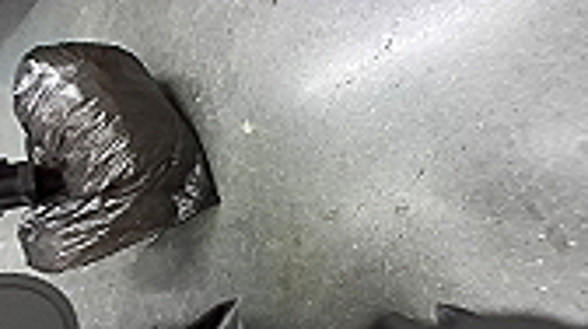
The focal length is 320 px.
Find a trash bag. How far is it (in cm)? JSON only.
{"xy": [99, 131], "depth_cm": 39.3}
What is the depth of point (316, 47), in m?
0.395
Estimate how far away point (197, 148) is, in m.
0.481
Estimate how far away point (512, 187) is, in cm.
28.5
